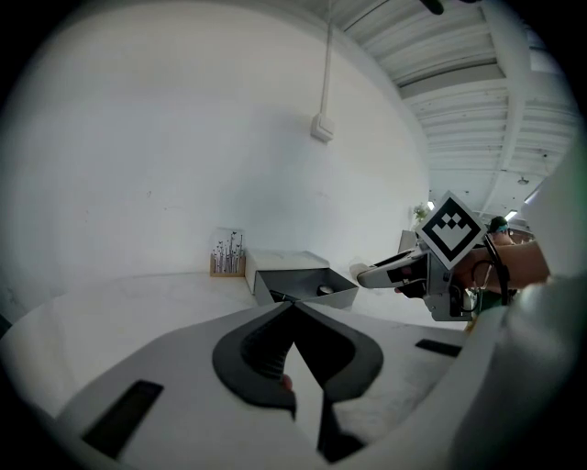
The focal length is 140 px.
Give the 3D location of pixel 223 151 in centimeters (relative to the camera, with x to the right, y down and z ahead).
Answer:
(-20.4, -24.8, 34.4)

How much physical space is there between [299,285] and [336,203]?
0.386 metres

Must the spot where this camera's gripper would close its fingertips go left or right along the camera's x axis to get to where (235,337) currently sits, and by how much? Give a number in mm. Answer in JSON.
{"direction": "left", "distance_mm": 36}

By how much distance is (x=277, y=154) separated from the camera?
1.393ft

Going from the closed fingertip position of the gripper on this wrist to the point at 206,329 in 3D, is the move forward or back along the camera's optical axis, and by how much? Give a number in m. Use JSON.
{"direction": "back", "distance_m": 0.050}

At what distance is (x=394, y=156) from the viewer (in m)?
0.807

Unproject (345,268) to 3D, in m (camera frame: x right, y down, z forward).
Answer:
(0.275, 0.174, 0.691)

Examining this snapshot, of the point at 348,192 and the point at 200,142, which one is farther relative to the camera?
the point at 348,192

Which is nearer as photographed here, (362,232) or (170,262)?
(170,262)

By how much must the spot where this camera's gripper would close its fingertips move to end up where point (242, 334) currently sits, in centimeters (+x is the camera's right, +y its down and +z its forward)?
(-3.3, -0.4, -5.2)

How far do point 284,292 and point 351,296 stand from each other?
0.582 feet

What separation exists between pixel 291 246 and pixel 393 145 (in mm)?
1079

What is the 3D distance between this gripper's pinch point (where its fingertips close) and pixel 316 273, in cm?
32.2

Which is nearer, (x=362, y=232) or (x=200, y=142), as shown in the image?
(x=200, y=142)

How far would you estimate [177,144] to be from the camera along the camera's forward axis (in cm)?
27.6

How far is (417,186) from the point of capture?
113.8 centimetres

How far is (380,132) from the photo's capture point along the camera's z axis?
689 mm

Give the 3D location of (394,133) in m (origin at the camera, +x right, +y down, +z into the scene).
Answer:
(0.796, -0.798, 0.791)

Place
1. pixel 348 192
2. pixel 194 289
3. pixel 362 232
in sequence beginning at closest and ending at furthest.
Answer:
1. pixel 194 289
2. pixel 348 192
3. pixel 362 232

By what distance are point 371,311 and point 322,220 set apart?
1.222ft

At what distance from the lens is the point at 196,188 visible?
1.087 ft

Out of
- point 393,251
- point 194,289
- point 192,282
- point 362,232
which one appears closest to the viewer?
point 194,289

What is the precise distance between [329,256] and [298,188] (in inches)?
13.05

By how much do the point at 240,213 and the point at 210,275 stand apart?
205 millimetres

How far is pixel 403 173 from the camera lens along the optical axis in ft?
2.953

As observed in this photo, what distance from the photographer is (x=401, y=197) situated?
3.028ft

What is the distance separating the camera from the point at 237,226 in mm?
407
